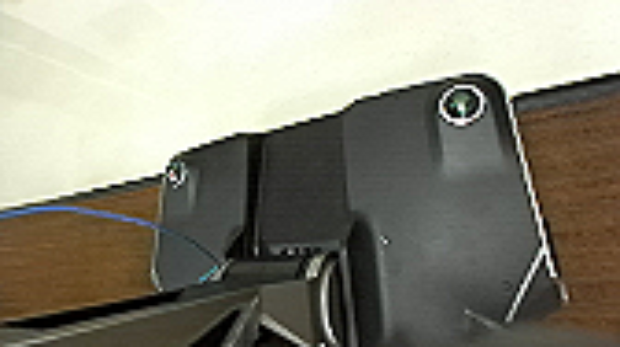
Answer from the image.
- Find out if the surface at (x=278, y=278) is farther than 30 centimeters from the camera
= yep
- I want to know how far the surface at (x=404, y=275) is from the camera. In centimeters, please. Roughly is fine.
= 43
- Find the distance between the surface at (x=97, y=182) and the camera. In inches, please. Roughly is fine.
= 45
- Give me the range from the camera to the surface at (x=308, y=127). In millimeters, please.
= 619
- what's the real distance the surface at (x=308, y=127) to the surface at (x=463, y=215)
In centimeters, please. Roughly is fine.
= 31
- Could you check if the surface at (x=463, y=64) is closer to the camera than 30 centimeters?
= nope
